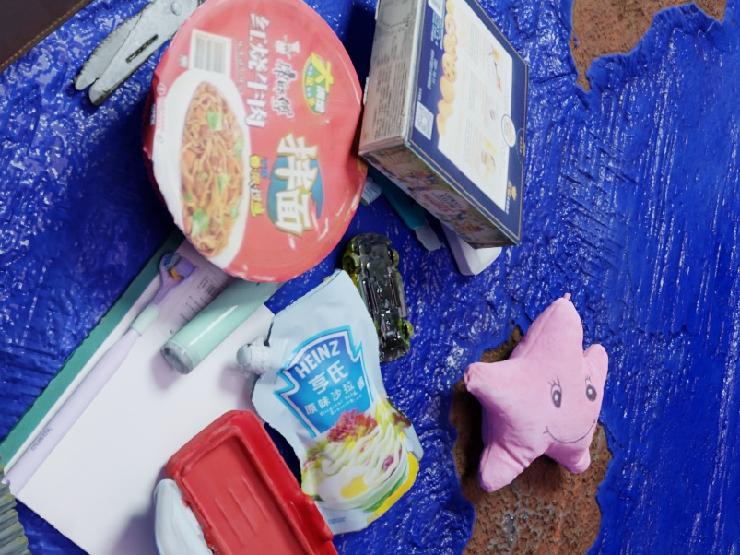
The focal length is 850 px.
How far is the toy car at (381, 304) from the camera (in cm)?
67.4
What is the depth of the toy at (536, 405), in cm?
75.9
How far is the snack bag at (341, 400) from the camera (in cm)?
63.1
